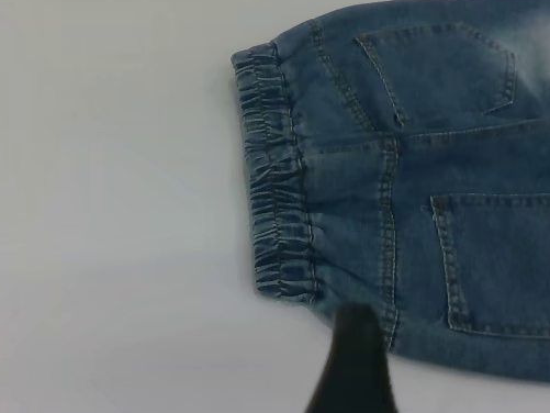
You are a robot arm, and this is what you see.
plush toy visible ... false
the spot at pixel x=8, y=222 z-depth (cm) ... 43.2
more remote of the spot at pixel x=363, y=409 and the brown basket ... brown basket not found
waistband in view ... true
